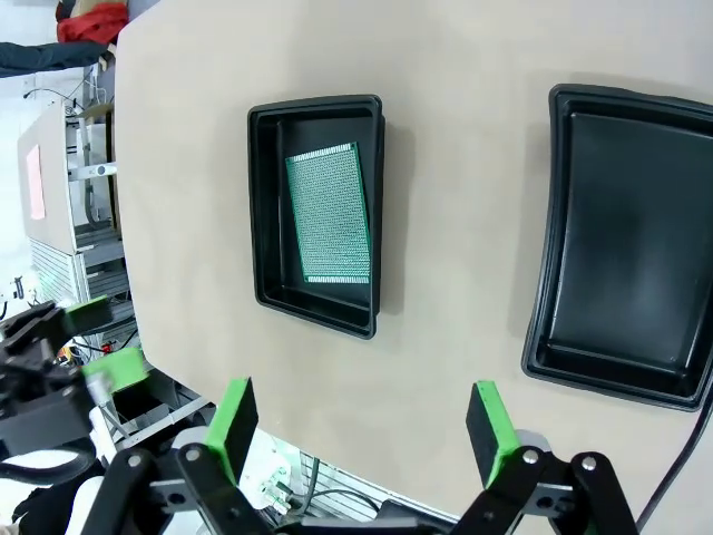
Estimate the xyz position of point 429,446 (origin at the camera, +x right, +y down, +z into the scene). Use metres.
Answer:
(0.070, 0.160, 0.353)

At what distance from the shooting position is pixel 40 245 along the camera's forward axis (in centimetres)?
155.6

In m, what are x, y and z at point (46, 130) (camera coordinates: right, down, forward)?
(-1.275, -0.606, 1.200)

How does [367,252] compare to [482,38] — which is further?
[367,252]

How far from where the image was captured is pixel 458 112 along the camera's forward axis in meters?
0.263

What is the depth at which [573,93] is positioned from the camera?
0.623ft

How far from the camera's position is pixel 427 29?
25.5cm

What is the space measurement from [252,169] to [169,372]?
437mm

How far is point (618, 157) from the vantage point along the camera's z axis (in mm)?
209

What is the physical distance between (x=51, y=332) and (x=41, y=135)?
1651 mm

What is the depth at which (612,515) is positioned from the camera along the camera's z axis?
66 mm

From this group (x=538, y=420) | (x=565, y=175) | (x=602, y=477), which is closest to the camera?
(x=602, y=477)

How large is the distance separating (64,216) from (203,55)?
1.230 meters

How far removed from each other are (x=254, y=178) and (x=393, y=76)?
0.509ft

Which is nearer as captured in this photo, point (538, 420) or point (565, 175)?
point (565, 175)

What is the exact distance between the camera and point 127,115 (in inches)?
20.15

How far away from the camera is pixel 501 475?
85 millimetres

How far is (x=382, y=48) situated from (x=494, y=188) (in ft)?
0.465

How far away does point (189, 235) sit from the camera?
478 mm

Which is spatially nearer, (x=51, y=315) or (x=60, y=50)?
(x=51, y=315)

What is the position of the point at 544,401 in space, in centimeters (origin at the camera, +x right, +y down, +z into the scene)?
(14.8, 9.7, 28.0)

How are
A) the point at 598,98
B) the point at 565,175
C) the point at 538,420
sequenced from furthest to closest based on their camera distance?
the point at 538,420
the point at 565,175
the point at 598,98

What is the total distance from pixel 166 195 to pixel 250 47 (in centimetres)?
23.9
